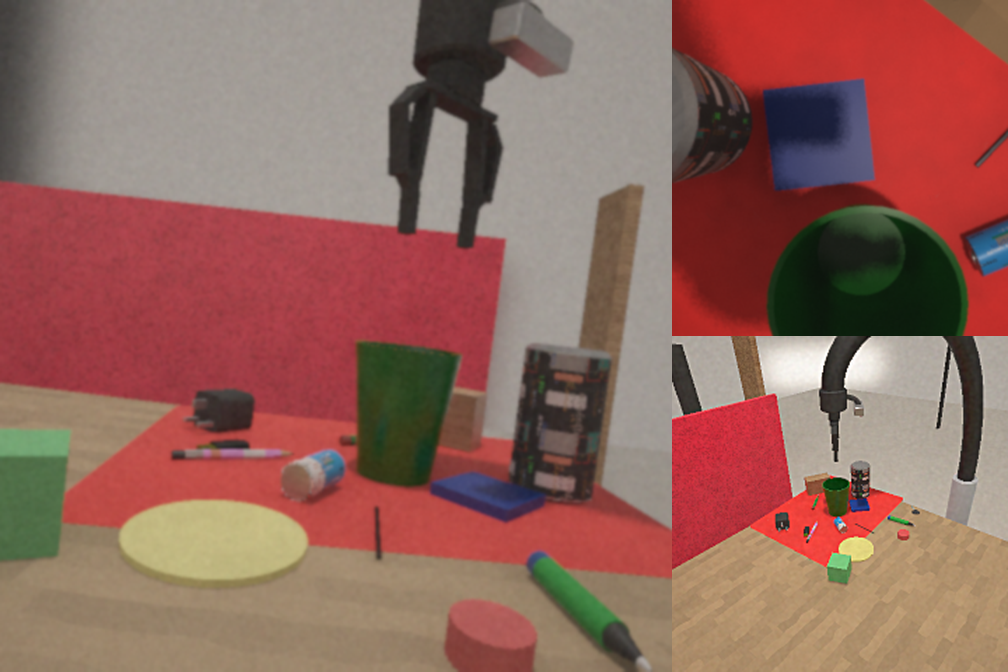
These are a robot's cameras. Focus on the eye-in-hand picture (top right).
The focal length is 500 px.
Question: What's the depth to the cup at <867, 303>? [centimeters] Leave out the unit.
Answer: 30.9

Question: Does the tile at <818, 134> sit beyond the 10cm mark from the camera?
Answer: yes

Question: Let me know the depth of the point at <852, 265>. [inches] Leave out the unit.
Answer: 12.6

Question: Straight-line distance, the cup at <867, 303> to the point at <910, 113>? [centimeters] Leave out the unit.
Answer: 12.1

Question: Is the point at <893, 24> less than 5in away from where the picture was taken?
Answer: no

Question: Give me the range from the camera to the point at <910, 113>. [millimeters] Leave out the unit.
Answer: 318

